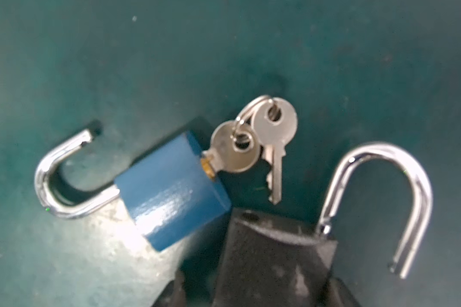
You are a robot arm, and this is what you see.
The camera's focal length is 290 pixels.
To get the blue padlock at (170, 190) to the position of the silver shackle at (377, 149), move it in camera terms 5.8 centimetres right, 1.1 centimetres up and 0.1 centimetres forward.
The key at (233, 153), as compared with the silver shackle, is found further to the left in the image.
